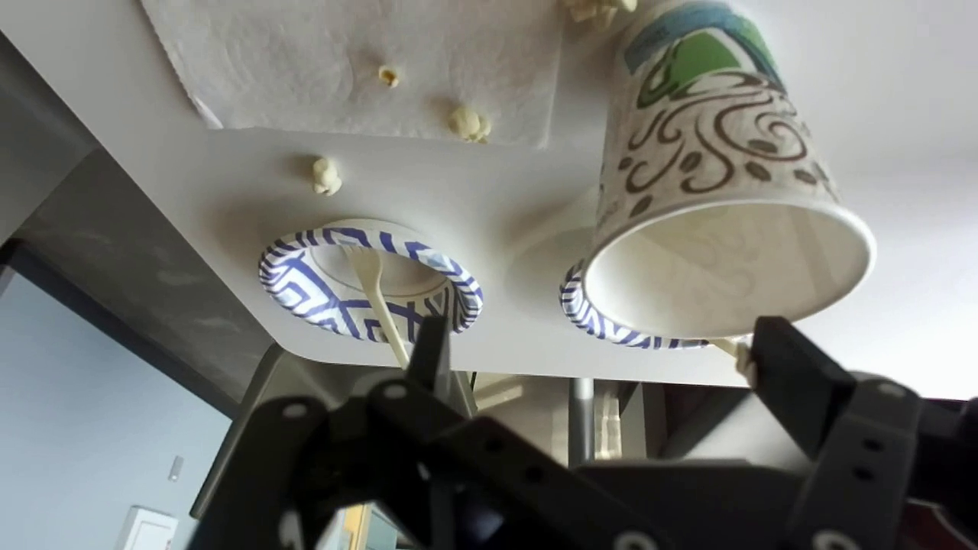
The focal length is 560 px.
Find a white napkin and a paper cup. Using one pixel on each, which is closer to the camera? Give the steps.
White napkin: pixel (276, 62), depth ≈ 26.0 cm
Paper cup: pixel (731, 243), depth ≈ 22.9 cm
Comparison: 22.9 < 26.0
Answer: paper cup
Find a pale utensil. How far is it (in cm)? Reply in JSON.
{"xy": [368, 272], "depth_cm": 39.4}
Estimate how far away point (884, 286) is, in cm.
38.7
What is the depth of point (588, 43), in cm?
24.0
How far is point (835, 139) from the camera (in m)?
0.28
